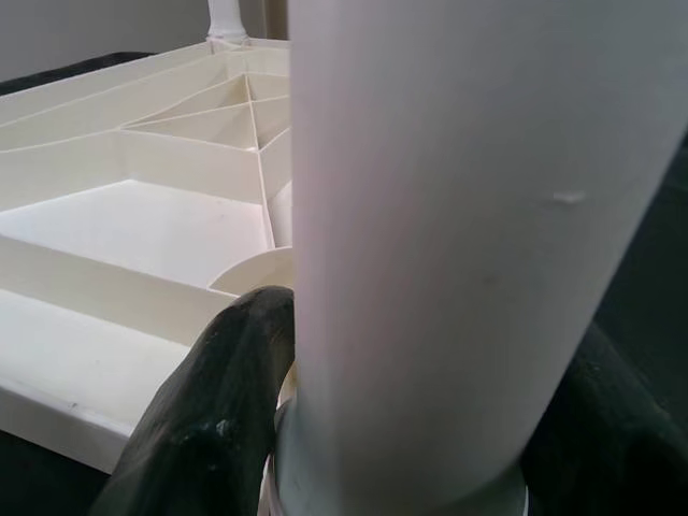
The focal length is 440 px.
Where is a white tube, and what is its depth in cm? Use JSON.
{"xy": [226, 15], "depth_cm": 44.9}
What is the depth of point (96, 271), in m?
0.153
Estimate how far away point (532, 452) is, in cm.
6.2
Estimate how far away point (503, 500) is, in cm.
6.4
